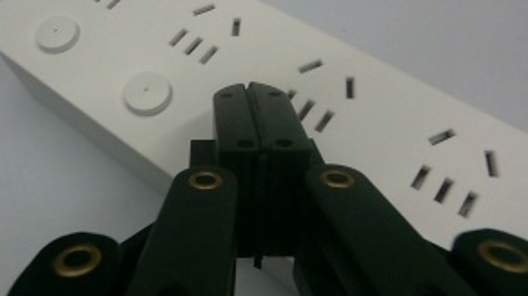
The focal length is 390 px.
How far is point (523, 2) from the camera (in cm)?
16.5
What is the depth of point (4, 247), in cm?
13.3
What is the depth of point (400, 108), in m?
0.112
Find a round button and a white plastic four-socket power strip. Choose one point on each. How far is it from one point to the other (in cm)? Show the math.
Round button: at (57, 33), depth ≈ 13.1 cm
White plastic four-socket power strip: at (124, 35), depth ≈ 13.1 cm
Gap across the image ≈ 2.3 cm
Depth gap = 13.1 - 13.1 = 0.0 cm
Distance = sqrt(gap across the image^2 + depth gap^2) = sqrt(2.3^2 + 0.0^2) = 2.3 cm
